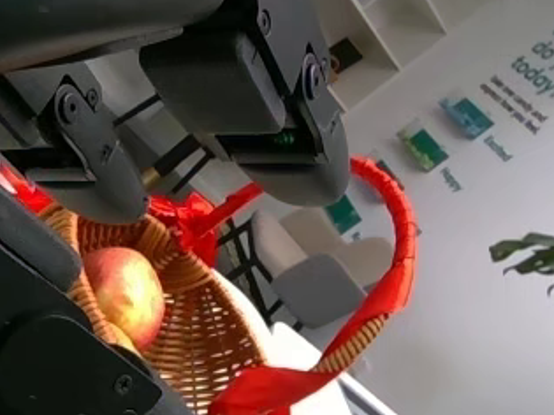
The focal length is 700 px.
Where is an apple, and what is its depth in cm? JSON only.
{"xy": [123, 278], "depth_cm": 36.5}
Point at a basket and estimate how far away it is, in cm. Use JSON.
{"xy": [204, 352], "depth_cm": 44.7}
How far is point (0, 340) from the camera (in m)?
0.09
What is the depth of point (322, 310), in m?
3.00
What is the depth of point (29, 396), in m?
0.10
